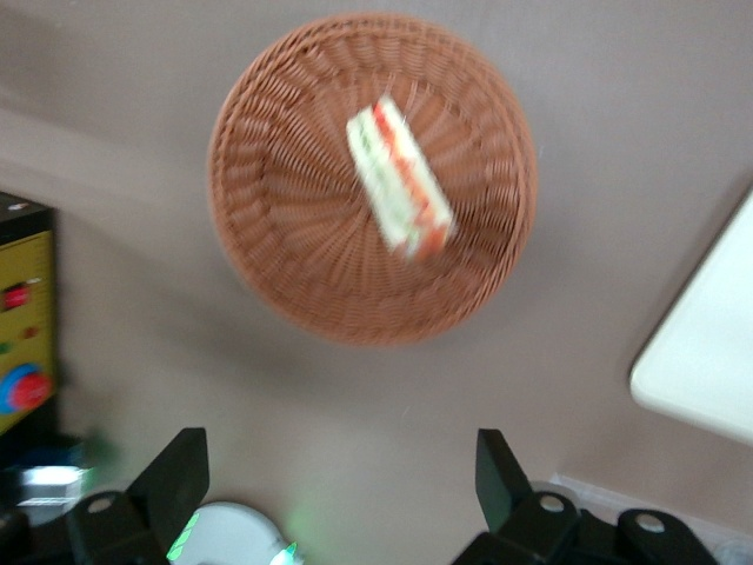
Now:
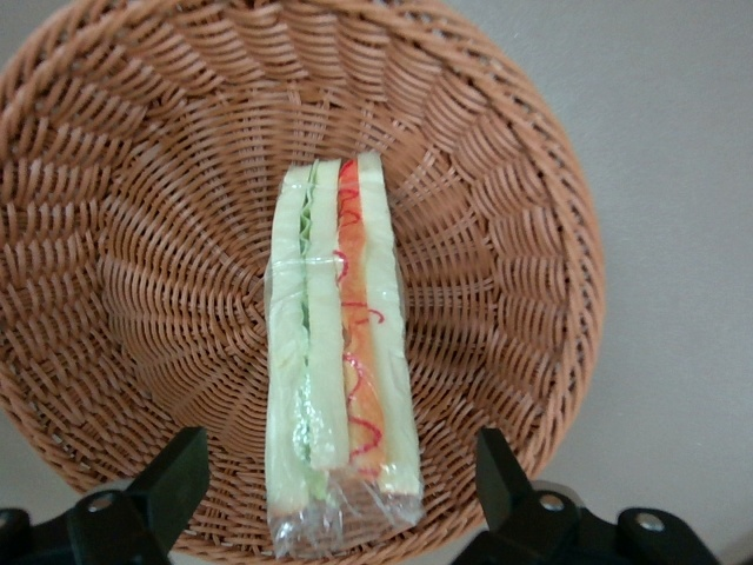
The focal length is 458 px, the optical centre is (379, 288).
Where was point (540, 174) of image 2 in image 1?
[467, 69]
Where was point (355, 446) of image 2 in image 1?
[418, 211]
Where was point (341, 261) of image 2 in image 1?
[388, 148]
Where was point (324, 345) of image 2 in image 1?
[392, 182]
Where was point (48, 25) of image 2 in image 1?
[228, 98]
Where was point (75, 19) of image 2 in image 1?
[237, 90]
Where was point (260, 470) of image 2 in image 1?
[389, 297]
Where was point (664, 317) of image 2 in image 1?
[584, 120]
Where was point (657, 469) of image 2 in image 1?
[622, 215]
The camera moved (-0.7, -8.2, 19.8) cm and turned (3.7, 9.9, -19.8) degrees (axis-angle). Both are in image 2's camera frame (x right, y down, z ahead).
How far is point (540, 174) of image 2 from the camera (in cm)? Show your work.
In image 1: (467, 69)
Lens distortion: small
Corrected for the turn = (467, 69) rotated by (-3.7, -9.9, 19.8) degrees = (447, 137)
Shift in x = 447 − 540 = -93 px
Pixels from centre = 447 − 379 = 68 px
Depth = (focal length × move right − pixels from centre × move ahead) ÷ shift = (458 × (-0.7) − 68 × 19.8) ÷ (-93) = (-320.6 − 1346.4) ÷ (-93) = -1667 ÷ (-93) = 17.9 cm
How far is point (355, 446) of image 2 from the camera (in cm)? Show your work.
In image 1: (418, 211)
Lens distortion: small
Corrected for the turn = (418, 211) rotated by (-3.7, -9.9, 19.8) degrees = (359, 245)
Shift in y = 245 − 446 = -201 px
Pixels from centre = 245 − 288 = -43 px
Depth = (focal length × move down − pixels from centre × move ahead) ÷ shift = (458 × (-8.2) − (-43) × 19.8) ÷ (-201) = (-3755.6 − (-851.4)) ÷ (-201) = -2904.2 ÷ (-201) = 14.4 cm
